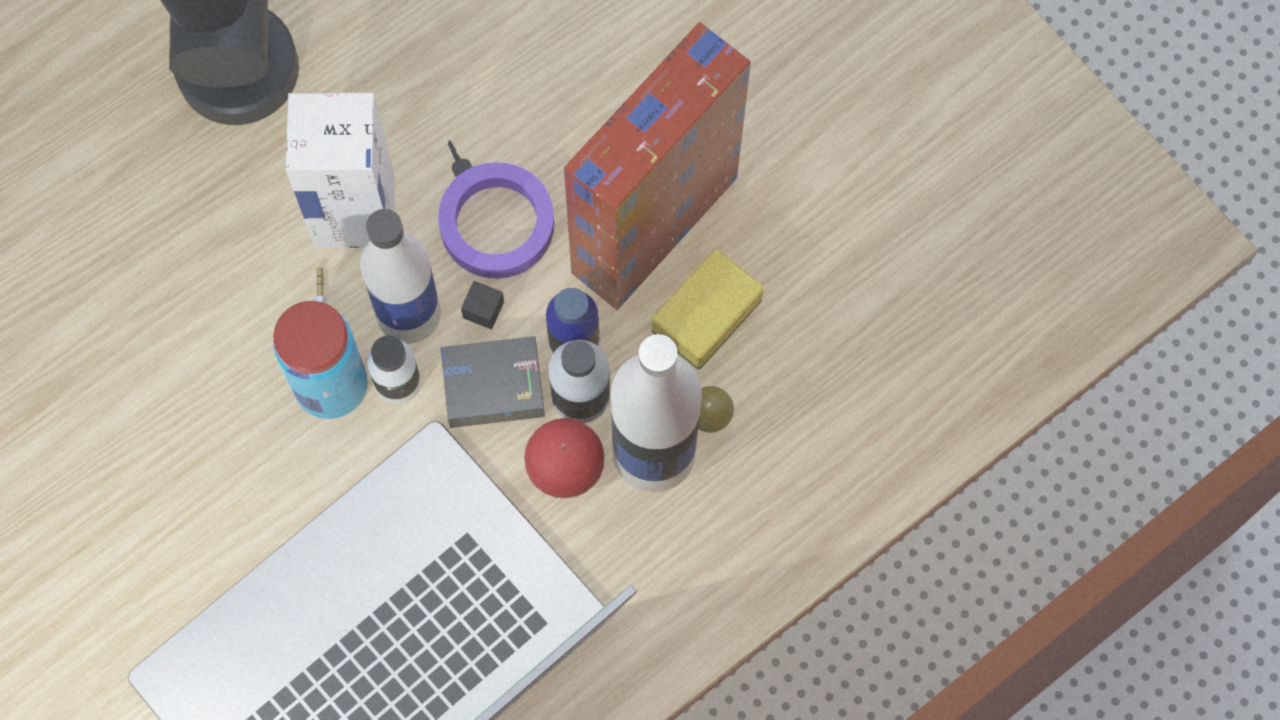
the jar at (320, 359) to the laptop at (385, 608) straight line:
0.8 ft
true distance the bottle at (655, 417) to point (795, 356):
0.9 ft
distance from camera to the bottle at (655, 417):
6.3 ft
the jar at (320, 359) depth estimate:
6.6 ft
nearer item, point (1279, 147) vs point (536, 277):
point (536, 277)
distance camera to point (56, 379):
7.1 ft
